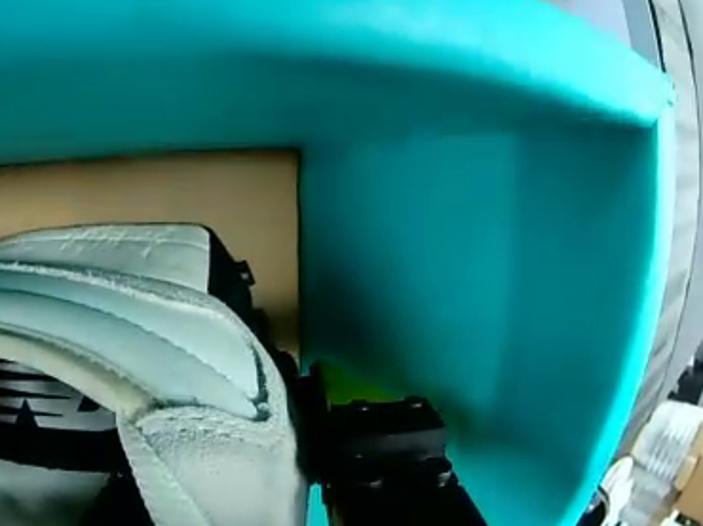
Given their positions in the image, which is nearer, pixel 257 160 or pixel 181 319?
pixel 181 319

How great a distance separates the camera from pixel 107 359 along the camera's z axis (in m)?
0.060

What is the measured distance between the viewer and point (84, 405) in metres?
0.085

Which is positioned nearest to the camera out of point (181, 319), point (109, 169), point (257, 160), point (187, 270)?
point (181, 319)

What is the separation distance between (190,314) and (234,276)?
0.117 feet

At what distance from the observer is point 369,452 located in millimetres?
80

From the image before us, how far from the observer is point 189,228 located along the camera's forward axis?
0.113m

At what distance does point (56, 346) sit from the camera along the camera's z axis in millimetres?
57

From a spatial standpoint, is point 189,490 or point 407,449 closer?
point 189,490

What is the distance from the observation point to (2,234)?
0.105m

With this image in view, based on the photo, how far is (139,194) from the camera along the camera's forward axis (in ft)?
0.422

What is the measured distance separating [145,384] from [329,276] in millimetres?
94

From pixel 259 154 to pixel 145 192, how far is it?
0.151 feet

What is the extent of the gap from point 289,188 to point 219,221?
31mm

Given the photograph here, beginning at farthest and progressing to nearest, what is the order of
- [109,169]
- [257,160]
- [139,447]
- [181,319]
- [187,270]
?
[257,160]
[109,169]
[187,270]
[181,319]
[139,447]

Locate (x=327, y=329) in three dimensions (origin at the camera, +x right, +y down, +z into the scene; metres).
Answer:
(-0.009, 0.026, 0.154)

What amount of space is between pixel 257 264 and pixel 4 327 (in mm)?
106

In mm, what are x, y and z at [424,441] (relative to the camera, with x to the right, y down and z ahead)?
(17, 39, 82)

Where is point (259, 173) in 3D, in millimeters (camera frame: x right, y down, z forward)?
(-35, -34, 149)

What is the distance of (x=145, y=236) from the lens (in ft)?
0.342

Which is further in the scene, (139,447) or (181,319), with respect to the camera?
(181,319)

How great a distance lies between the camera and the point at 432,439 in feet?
0.270

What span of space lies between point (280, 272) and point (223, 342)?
8.2 cm
